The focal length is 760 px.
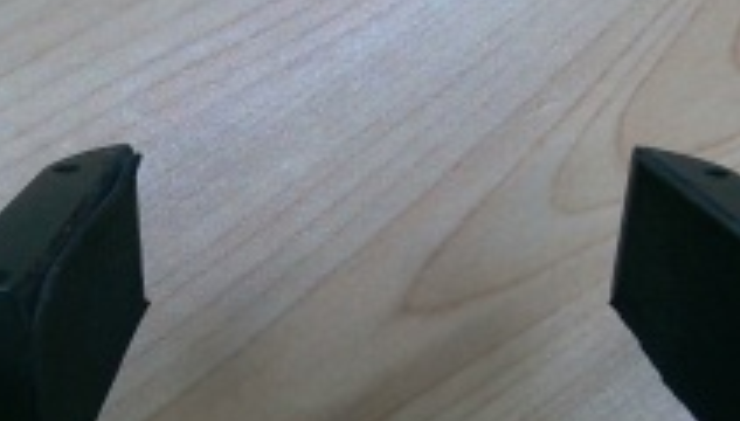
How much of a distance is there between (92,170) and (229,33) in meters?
0.057

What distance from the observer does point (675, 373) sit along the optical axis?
0.093 metres

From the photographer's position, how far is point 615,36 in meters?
0.142

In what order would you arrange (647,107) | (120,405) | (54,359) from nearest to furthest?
(54,359) → (120,405) → (647,107)

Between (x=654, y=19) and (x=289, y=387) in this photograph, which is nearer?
(x=289, y=387)

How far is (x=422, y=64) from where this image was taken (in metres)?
0.137

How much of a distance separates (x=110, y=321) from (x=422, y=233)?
0.058 meters

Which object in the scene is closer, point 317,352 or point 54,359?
point 54,359

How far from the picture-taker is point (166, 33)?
0.444 ft

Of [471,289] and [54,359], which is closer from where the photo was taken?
[54,359]

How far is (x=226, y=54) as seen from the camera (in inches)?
5.32

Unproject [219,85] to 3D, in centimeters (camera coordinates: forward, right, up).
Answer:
(13.3, -2.7, 2.2)

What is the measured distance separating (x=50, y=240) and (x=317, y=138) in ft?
0.217

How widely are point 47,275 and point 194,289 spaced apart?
2.20 inches

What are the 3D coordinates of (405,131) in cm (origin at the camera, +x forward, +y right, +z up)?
(13.4, 0.6, 1.4)

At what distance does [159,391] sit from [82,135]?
46mm

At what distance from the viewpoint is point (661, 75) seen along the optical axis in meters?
0.141

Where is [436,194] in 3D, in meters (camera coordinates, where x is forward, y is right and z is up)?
(0.131, 0.011, 0.003)

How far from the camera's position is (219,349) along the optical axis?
0.397 ft

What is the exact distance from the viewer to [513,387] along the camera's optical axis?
12.3 centimetres

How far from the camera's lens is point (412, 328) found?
0.124 meters

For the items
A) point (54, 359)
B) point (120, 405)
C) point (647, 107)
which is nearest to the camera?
point (54, 359)

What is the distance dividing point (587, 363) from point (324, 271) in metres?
0.044
